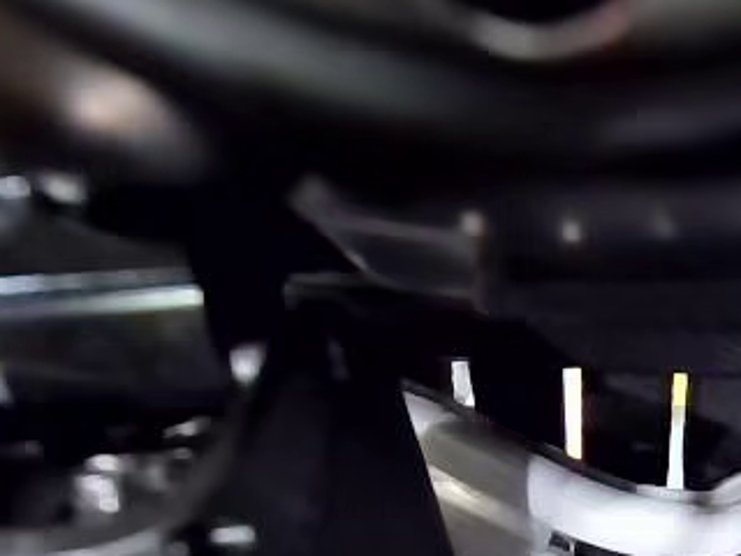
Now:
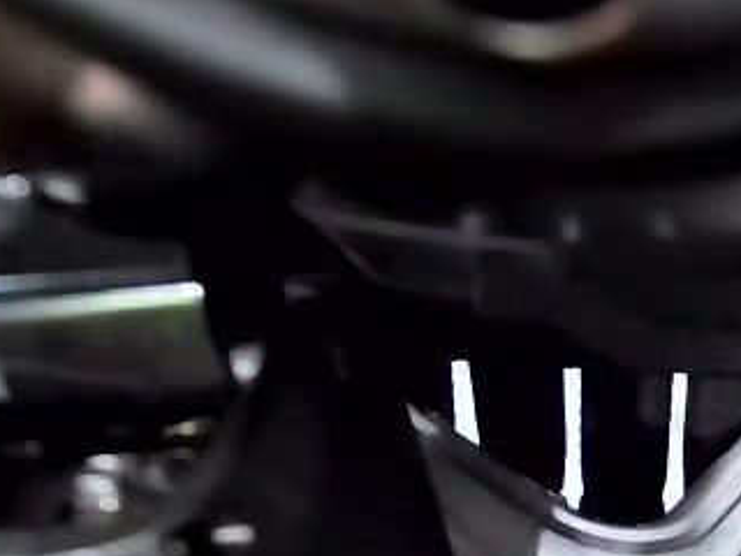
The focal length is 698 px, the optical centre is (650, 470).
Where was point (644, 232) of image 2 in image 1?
on the gripper
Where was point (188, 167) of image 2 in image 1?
on the gripper
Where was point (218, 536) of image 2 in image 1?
on the gripper
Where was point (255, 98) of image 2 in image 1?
on the gripper
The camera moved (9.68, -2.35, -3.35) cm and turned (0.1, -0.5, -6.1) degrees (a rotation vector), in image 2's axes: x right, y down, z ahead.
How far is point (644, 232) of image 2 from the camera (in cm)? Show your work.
Match in image 1: it moves with the camera, so can't triangulate
Estimated depth ≈ 5.1 cm
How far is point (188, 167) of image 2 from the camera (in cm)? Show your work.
Match in image 1: it moves with the camera, so can't triangulate
Estimated depth ≈ 4.3 cm
